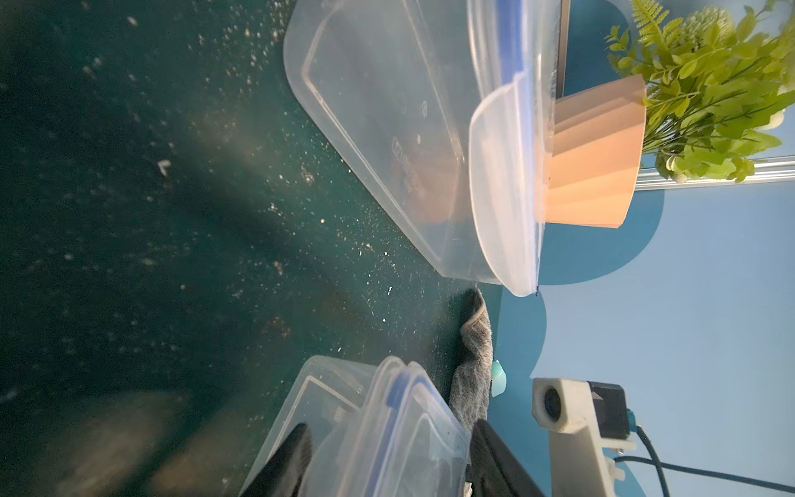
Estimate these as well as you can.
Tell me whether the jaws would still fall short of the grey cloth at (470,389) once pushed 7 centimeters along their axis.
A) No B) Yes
B
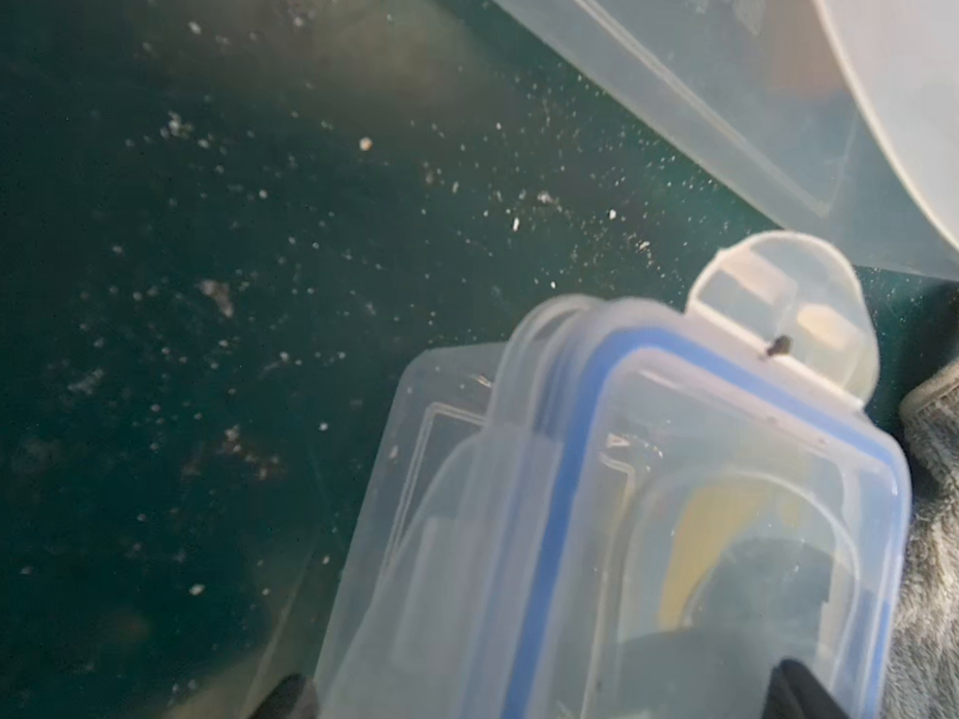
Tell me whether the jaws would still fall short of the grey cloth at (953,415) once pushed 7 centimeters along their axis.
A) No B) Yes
B
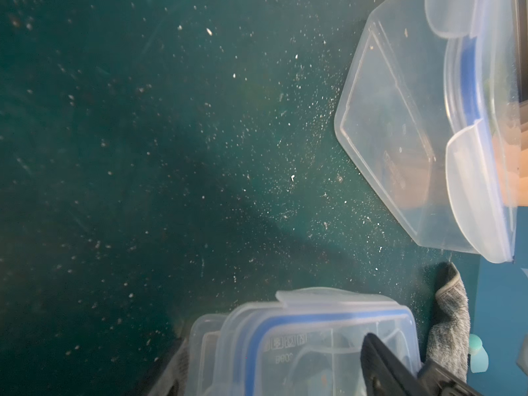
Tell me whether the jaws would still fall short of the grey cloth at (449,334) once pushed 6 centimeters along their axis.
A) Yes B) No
A
